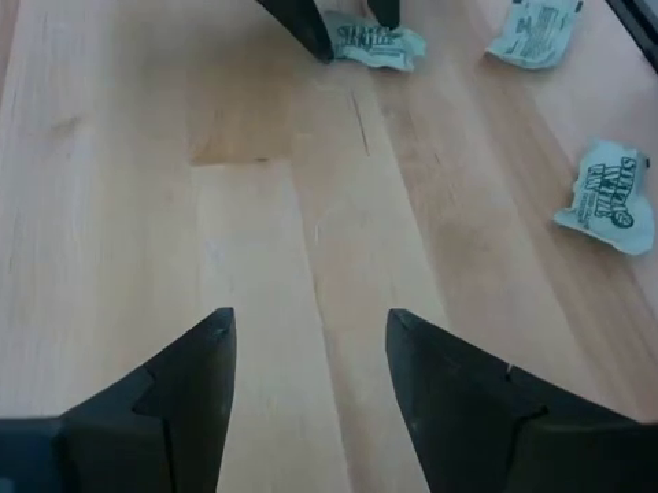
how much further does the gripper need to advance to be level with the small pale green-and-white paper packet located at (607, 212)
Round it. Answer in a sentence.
Counting only the direction the gripper points, the small pale green-and-white paper packet located at (607, 212) is ahead of the jaw tips by 3 inches.
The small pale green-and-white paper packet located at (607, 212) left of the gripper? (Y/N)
N
